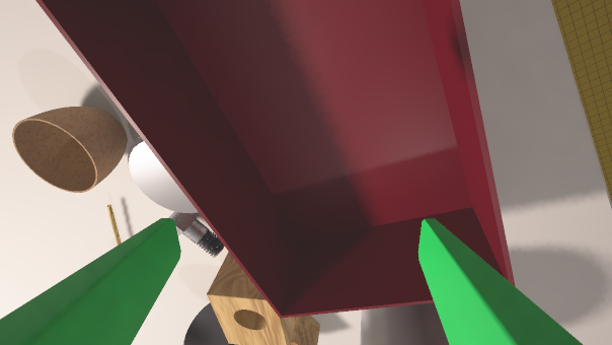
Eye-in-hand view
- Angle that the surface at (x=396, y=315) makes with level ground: 89°
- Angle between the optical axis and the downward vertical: 37°
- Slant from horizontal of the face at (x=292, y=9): 0°
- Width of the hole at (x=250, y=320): 3.4 cm
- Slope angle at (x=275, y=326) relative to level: 0°
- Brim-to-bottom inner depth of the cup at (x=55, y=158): 4.8 cm
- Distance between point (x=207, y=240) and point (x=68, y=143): 16.1 cm
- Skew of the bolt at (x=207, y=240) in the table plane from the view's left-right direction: 47°
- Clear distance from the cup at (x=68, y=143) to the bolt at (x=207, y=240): 6.8 cm
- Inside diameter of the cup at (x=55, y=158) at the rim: 6.8 cm
